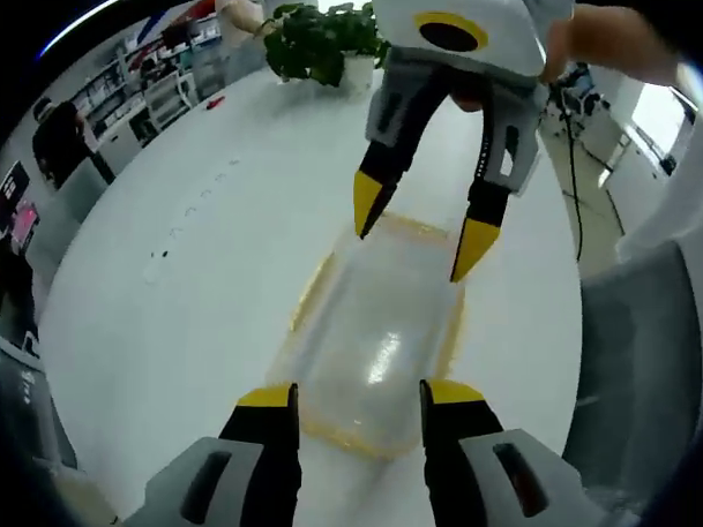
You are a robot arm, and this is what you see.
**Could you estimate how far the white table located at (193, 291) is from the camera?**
Approximately 10.2 in.

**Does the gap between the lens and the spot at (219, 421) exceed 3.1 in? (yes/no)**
Yes.

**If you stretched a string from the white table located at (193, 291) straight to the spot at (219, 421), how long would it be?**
Approximately 6.3 in.

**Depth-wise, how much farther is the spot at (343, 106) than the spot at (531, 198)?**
Approximately 6.5 in.

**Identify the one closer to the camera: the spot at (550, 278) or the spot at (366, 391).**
The spot at (366, 391).

